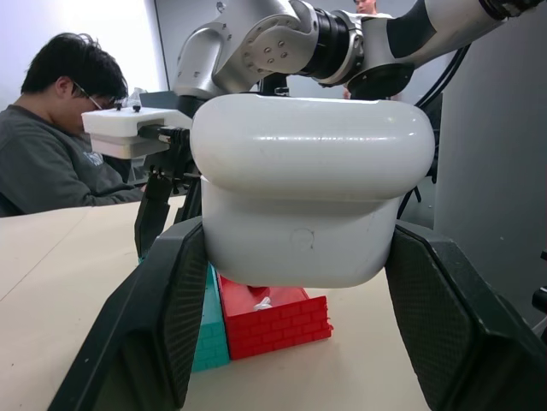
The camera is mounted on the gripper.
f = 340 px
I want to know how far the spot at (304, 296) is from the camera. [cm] 28.6 centimetres
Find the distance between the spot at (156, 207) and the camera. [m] 0.275 metres
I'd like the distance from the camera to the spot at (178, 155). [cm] 24.2 centimetres
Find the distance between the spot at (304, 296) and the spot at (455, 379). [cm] 23.0 centimetres
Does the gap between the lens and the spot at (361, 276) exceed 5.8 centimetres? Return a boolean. true
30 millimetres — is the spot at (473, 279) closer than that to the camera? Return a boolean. false
